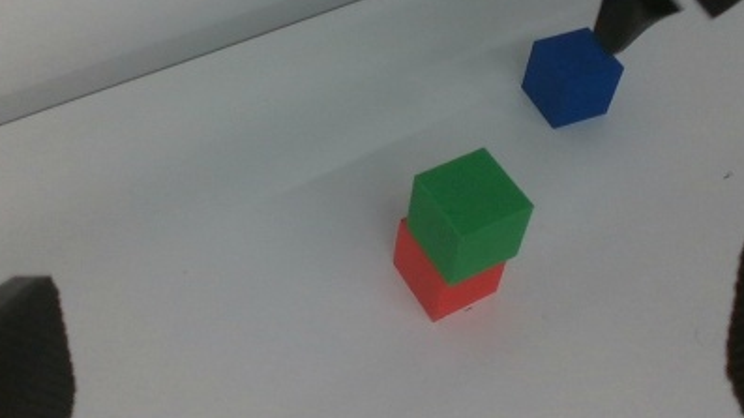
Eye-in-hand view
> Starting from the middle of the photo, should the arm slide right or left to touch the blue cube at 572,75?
right
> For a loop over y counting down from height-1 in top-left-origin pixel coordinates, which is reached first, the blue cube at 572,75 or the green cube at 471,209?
the green cube
